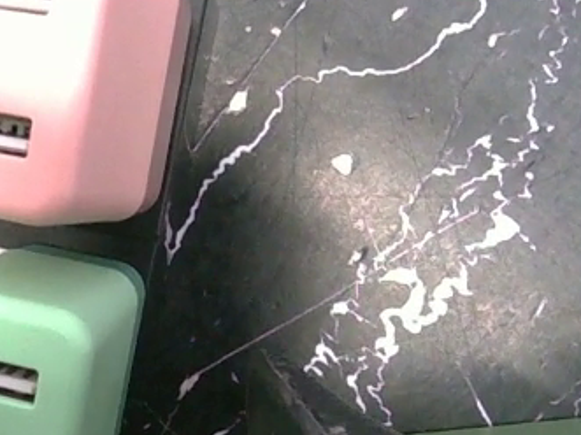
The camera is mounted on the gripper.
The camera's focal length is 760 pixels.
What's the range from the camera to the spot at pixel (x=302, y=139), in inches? Maybe 6.8 inches.
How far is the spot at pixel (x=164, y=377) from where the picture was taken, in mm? About 175 millimetres from the camera.
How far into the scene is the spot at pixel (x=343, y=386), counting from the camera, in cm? I'd say 17.8 centimetres.
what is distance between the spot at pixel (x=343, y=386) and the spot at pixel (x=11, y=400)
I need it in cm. Best guess: 9.6 centimetres.
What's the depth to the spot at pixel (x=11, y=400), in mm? Somewhere near 96 millimetres.
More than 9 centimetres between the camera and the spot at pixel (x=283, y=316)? Yes.
